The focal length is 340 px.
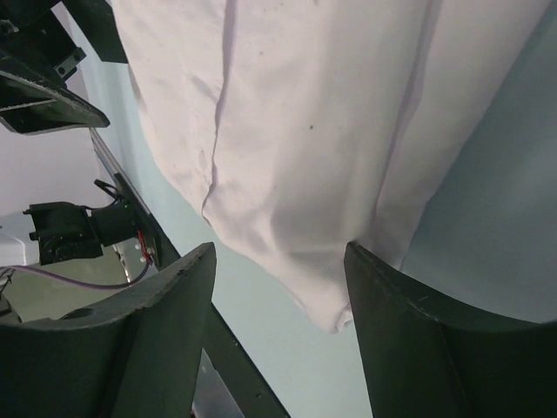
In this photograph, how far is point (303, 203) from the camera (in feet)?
0.513

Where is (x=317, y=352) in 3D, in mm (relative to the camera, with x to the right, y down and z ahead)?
(23, 93, 225)

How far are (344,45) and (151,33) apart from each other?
145 mm

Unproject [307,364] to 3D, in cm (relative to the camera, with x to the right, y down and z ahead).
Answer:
(1.8, 10.9, 24.3)

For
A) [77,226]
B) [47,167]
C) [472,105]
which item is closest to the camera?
[472,105]

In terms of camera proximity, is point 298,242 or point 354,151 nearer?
point 354,151

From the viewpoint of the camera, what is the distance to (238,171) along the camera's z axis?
7.42 inches

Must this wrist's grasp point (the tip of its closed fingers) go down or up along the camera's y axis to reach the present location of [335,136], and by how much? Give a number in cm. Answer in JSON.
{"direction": "up", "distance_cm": 4.6}

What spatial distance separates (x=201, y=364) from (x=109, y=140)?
0.415 m

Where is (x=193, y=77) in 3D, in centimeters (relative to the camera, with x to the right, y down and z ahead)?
(-5.0, -7.5, 19.1)

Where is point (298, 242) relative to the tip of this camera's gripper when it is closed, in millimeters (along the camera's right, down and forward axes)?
(9, -2, 14)

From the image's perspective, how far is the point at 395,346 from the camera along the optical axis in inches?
3.43

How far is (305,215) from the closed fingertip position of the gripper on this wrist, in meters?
0.021

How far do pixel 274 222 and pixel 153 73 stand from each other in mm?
134

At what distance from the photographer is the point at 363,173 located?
0.128 metres

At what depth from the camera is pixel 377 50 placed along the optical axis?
10.4 centimetres

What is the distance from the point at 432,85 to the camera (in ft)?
0.325

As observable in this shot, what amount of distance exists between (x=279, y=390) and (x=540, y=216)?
275mm

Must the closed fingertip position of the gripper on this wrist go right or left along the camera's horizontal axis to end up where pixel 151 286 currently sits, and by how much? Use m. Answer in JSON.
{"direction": "left", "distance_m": 0.036}

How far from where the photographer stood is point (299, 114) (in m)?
0.141

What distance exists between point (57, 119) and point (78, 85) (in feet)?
1.647

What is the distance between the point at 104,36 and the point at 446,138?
0.984 ft

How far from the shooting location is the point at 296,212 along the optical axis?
161 mm

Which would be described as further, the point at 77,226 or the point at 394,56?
the point at 77,226

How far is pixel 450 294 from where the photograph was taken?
0.423ft

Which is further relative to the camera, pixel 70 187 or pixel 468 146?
pixel 70 187

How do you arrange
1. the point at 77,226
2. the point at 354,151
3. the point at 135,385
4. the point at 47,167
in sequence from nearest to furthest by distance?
the point at 135,385 < the point at 354,151 < the point at 77,226 < the point at 47,167
